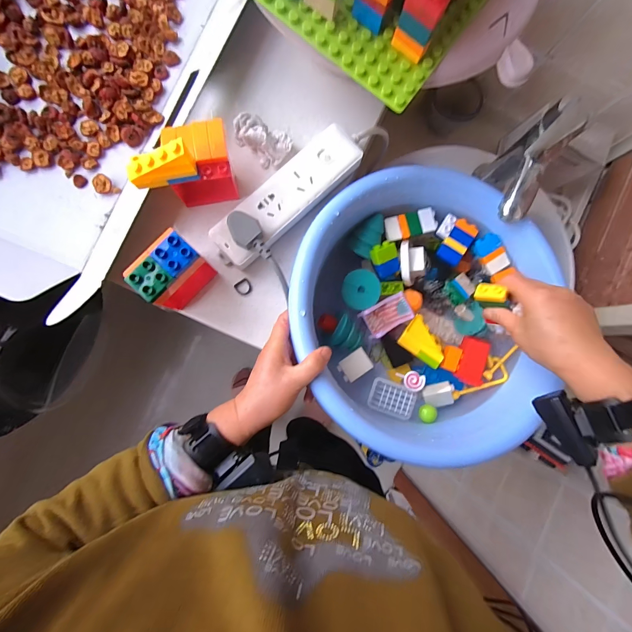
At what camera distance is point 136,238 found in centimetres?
35.3

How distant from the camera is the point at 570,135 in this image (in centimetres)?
36.0

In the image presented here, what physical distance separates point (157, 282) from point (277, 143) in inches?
8.78

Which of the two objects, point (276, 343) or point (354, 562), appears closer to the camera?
point (354, 562)

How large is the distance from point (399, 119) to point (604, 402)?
0.56 m

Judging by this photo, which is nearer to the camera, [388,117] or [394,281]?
[394,281]

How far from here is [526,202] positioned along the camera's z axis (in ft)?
1.38

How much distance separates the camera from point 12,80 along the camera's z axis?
1.243 ft

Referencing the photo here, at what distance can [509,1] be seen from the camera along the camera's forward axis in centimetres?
33.7

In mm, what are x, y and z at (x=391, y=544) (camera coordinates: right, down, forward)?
(60, 182, 262)

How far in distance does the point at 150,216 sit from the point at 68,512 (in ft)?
0.95

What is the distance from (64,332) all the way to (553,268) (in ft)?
3.09

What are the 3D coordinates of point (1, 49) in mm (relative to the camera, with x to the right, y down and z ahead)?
(-364, -308, 380)

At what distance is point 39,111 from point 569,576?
1.05 meters

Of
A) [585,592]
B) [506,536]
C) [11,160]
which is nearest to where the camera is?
[11,160]

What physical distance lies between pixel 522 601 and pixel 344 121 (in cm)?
88.5

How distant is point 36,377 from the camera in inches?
28.98

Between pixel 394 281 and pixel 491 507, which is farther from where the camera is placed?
pixel 491 507

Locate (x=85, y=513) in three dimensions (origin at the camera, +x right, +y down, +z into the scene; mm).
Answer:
(-199, 170, 283)

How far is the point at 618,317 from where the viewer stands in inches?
19.10

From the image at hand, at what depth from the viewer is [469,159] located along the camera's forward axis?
537 millimetres

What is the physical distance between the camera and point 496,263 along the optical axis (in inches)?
18.64

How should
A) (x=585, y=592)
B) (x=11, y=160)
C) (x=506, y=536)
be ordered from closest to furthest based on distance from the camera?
(x=11, y=160) < (x=585, y=592) < (x=506, y=536)
